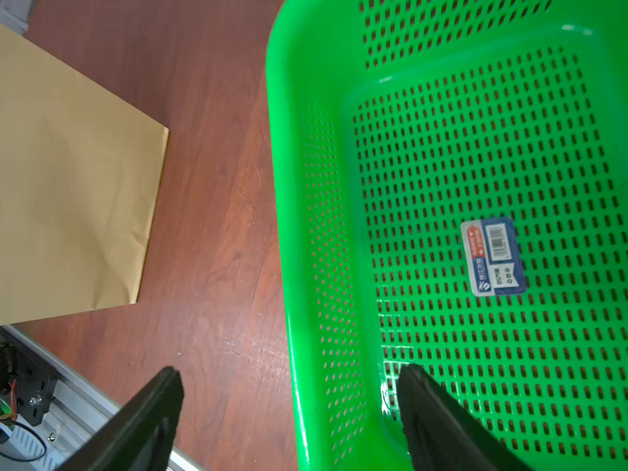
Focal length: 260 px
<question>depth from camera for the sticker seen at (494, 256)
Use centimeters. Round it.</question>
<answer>21</answer>
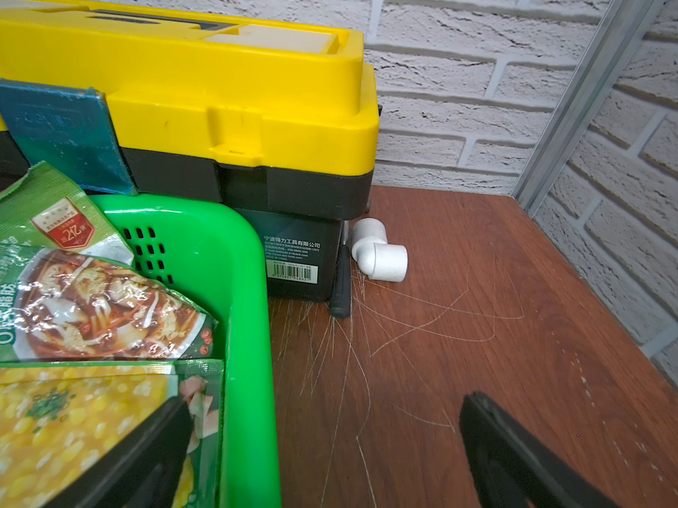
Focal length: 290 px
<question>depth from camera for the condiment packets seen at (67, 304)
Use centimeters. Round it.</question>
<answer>16</answer>
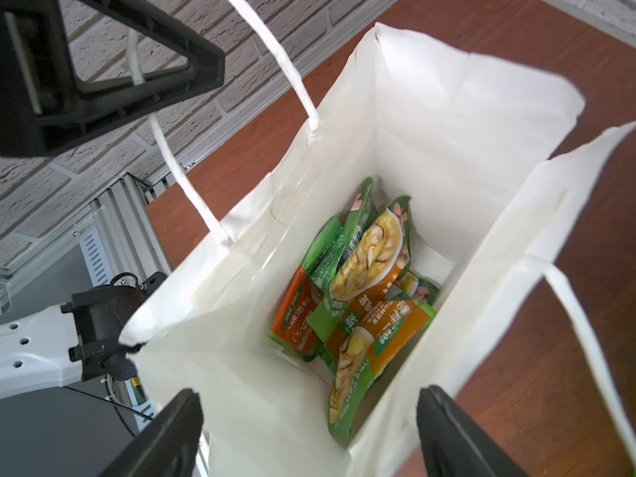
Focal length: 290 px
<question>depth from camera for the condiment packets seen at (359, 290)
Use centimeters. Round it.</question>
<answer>27</answer>
